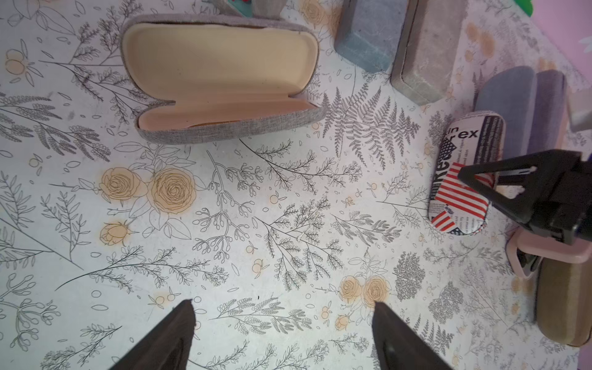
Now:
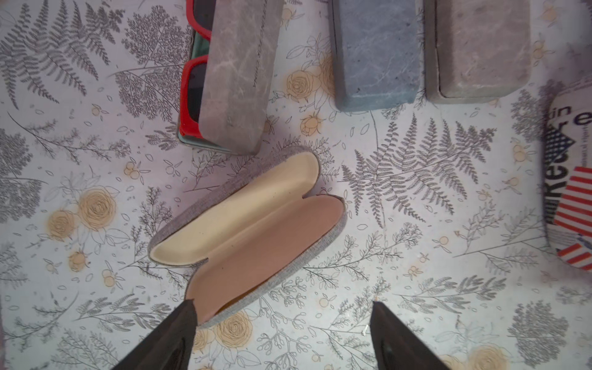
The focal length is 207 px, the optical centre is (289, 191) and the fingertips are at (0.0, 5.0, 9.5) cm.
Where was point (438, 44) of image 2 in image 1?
[409, 44]
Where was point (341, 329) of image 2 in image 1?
[280, 229]
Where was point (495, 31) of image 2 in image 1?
[439, 54]
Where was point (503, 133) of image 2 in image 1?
[422, 131]
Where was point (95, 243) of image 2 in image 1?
[15, 11]
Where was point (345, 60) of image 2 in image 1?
[357, 4]
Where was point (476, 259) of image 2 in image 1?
[389, 209]
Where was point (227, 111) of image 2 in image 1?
out of view
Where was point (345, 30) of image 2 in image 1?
out of view
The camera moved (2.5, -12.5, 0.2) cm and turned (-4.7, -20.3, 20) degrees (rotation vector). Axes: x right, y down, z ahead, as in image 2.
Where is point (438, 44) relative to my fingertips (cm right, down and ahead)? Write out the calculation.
Match in image 1: (409, 44)
Lens distortion: small
Corrected for the turn = (409, 44) rotated by (4.7, 20.3, -20) degrees = (458, -95)
Shift in y = -95 - 44 = -139 px
Pixels from centre = -95 - 191 = -286 px
Depth = (focal length * move down - pixels from centre * move ahead) / shift = (207 * (-12.5) - (-286) * 0.2) / (-139) = (-2587.5 - (-57.2)) / (-139) = -2530.3 / (-139) = 18.2 cm
Right of the camera ≈ 13.2 cm
Down from the camera ≈ -12.1 cm
From the fingertips = (right, down, depth) - fingertips = (13.2, -12.1, 18.2) - (0.0, 5.0, 9.5) = (13.2, -17.1, 8.7) cm
Would the fingertips close on that exact spot? no
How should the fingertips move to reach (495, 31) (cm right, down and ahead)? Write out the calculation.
Match in image 1: (439, 54)
Lens distortion: small
Corrected for the turn = (439, 54) rotated by (4.7, 20.3, -20) degrees = (516, -117)
Shift in y = -117 - 31 = -148 px
Pixels from centre = -117 - 191 = -308 px
Depth = (focal length * move down - pixels from centre * move ahead) / shift = (207 * (-12.5) - (-308) * 0.2) / (-148) = (-2587.5 - (-61.6)) / (-148) = -2525.9 / (-148) = 17.1 cm
Right of the camera ≈ 17.0 cm
Down from the camera ≈ -12.4 cm
From the fingertips = (right, down, depth) - fingertips = (17.0, -12.4, 17.1) - (0.0, 5.0, 9.5) = (17.0, -17.4, 7.6) cm
Would the fingertips close on that exact spot? no
